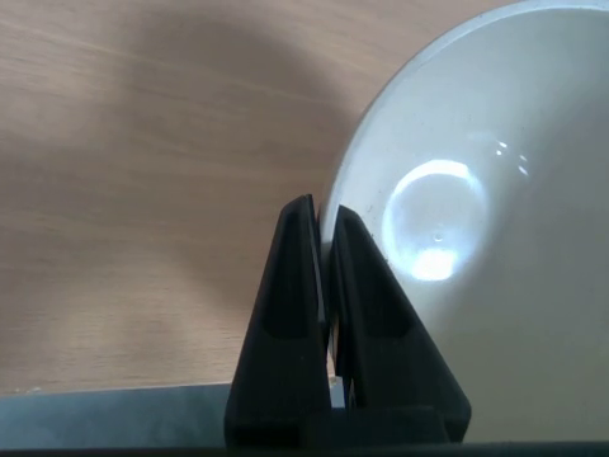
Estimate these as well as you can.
[request] Along the viewing direction, how far away is the surface at (546,227)?
[reply] 17.3 cm from the camera.
[request] Is the surface at (27,315) at a shallower depth than the surface at (494,363)? Reply YES or NO.
[reply] YES
[request] Measure how much further back the surface at (251,23) is relative to the surface at (114,203).
[reply] Around 6.9 cm, I think.
[request] Give the depth of the surface at (10,146) relative to the camera.
[reply] That's 15.1 cm.
[request] Less than 22 cm between the lens and the surface at (52,130)? Reply YES or NO.
[reply] YES
